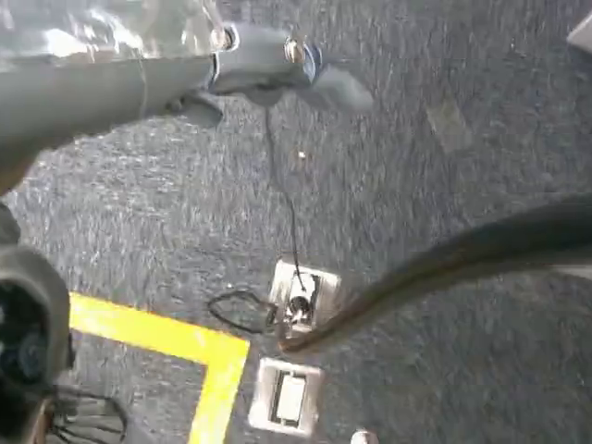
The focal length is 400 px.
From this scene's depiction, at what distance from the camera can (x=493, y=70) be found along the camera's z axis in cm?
76.9

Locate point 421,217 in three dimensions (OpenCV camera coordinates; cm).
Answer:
(22.5, -0.7, 72.9)

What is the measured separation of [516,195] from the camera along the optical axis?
2.437 ft

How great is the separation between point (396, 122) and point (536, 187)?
0.283 m

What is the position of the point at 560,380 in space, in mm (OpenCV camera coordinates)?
(464, 280, 716)

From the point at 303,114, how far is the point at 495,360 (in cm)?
55.7

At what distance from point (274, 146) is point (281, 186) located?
0.076 metres

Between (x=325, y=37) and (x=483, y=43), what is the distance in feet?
0.996

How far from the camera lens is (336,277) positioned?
712 mm

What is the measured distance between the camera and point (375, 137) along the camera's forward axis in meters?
0.741

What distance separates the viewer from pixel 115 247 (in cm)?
70.6

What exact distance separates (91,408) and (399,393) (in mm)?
535

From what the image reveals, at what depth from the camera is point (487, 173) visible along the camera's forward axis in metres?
0.744

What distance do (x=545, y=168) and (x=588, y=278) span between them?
0.705ft

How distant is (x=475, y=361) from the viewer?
0.708m

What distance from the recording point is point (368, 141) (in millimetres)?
740

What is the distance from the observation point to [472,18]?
77.9 centimetres

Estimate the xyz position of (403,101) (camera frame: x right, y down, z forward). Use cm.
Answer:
(20.0, -22.5, 75.1)
